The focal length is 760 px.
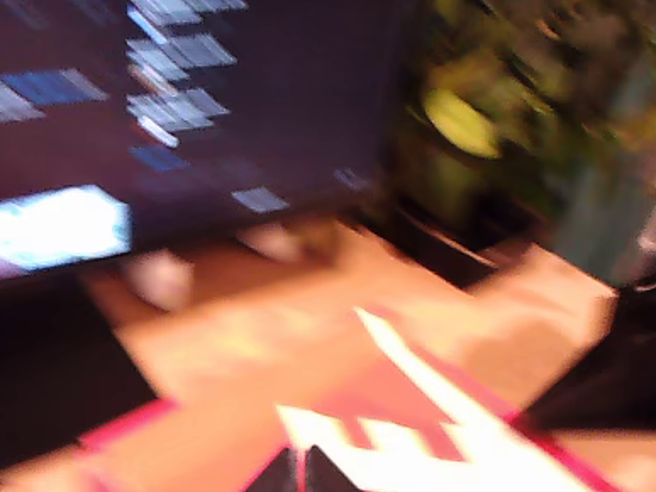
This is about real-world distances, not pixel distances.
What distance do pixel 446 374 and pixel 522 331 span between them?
25.5 centimetres

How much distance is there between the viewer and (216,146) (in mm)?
463

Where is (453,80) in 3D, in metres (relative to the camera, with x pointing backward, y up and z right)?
(-0.597, 0.124, 0.094)

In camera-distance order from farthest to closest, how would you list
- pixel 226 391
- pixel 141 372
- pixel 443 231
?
1. pixel 443 231
2. pixel 141 372
3. pixel 226 391

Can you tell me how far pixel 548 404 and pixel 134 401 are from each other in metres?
0.271

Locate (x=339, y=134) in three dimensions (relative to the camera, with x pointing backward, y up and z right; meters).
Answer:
(-0.522, 0.074, 0.008)

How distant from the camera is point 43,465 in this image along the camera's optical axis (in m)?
0.457

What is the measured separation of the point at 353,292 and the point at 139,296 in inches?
7.37

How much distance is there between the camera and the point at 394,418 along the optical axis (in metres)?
0.406

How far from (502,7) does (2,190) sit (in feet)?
1.294

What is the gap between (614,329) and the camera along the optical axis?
1.272 feet

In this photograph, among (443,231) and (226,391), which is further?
(443,231)

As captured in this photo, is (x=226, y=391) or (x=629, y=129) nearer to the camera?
(x=226, y=391)

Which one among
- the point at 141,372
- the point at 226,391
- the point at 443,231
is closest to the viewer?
the point at 226,391

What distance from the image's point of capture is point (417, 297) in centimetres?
69.1

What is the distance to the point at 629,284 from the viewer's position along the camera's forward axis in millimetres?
423

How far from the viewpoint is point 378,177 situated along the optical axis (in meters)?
0.569

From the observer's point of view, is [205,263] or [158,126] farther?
[205,263]

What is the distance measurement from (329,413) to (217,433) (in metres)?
0.063

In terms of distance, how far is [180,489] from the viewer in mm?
338

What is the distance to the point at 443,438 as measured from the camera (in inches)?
15.88

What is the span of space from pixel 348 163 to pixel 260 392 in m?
0.205

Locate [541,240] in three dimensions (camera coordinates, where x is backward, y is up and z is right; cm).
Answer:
(-74.9, 0.5, 20.3)
